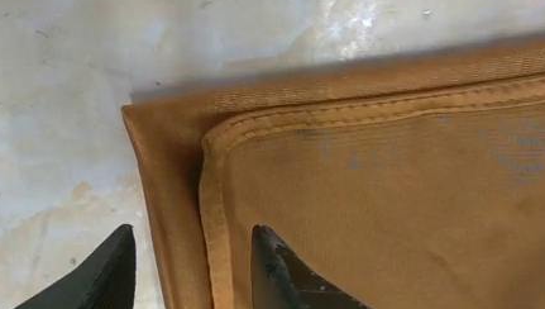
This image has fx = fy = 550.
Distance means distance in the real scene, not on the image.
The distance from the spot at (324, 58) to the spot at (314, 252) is 64 mm.
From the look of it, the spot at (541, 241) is 199 mm from the camera.
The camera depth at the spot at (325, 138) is 168 mm.
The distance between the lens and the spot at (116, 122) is 152 mm.
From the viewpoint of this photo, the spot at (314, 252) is 183 mm away.
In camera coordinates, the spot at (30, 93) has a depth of 143 mm.
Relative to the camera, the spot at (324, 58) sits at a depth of 159 mm.
